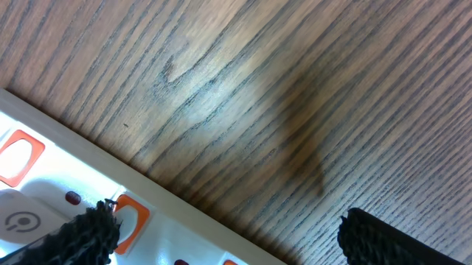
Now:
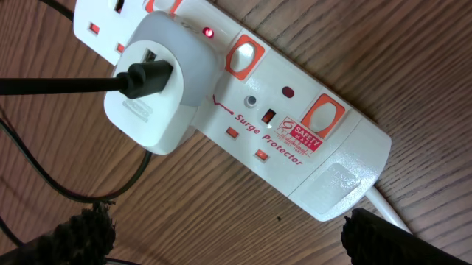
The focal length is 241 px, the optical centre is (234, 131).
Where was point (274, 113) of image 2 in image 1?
out of view
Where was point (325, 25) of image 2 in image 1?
[225, 166]
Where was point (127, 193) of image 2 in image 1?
out of view
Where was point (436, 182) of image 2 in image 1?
out of view
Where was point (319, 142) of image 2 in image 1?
out of view
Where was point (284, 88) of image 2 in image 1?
[176, 262]
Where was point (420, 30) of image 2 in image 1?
[327, 170]
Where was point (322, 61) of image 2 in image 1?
[229, 204]
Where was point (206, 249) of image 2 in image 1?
out of view
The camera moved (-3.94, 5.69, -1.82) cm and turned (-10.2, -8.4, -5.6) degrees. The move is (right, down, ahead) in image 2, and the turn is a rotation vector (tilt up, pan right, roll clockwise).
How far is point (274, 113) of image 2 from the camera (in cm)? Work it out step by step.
Match in image 1: out of view, so can't triangulate
Depth ≈ 13.3 cm
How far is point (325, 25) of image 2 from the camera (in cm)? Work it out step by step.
Match in image 1: (225, 166)
Lens distortion: small
Without the rotation = (225, 166) rotated by (10.2, 8.4, 5.6) degrees = (259, 124)
Parallax in y = 124 − 25 = 99 px
Pixels from centre = 124 − 131 = -7 px
Depth = (focal length × move down − pixels from centre × move ahead) ÷ parallax = (241 × 5.69 − (-7) × (-1.82)) ÷ 99 = (1371.29 − 12.74) ÷ 99 = 1358.55 ÷ 99 = 13.7 cm
